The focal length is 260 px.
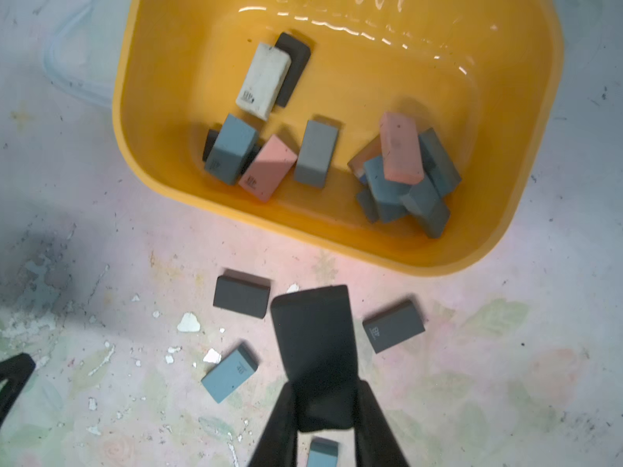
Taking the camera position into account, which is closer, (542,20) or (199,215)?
(542,20)

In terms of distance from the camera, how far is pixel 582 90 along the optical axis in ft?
0.65

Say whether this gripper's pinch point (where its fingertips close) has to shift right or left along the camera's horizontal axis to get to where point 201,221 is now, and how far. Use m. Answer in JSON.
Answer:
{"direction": "left", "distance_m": 0.099}

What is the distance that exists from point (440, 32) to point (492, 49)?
0.04 metres

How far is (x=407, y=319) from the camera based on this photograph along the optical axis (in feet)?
0.68

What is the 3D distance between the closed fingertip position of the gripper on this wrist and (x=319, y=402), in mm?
8

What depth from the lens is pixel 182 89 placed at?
20.8 cm

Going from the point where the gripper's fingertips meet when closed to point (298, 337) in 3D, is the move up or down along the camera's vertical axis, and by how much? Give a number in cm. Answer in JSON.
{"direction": "up", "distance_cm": 2.3}

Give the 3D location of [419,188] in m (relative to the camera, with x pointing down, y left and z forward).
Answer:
(-0.029, -0.076, 0.181)

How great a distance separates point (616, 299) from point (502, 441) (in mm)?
141

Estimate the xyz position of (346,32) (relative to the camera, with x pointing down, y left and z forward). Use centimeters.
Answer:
(-14.5, -2.8, 20.7)

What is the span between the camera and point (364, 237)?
205mm

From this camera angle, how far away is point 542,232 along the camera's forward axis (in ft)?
0.67

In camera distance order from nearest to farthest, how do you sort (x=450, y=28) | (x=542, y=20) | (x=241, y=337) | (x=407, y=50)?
(x=542, y=20) < (x=450, y=28) < (x=407, y=50) < (x=241, y=337)

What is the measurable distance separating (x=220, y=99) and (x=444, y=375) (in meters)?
0.28

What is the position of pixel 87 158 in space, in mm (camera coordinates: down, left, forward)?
(-63, 202, 245)

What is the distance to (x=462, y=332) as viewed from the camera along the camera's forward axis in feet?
0.70

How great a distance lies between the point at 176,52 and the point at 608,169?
333mm

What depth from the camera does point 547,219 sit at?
20.2 cm

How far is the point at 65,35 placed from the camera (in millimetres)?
244

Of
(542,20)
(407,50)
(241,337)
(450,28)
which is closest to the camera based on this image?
(542,20)

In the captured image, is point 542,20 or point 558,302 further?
point 558,302

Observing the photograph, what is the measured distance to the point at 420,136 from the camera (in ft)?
0.61

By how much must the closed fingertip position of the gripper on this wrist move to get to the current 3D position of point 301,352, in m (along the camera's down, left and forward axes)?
(-0.018, 0.006, -0.011)

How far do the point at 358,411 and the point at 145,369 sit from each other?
246 millimetres

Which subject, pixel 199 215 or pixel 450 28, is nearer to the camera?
pixel 450 28

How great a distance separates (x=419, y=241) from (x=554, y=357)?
5.66 inches
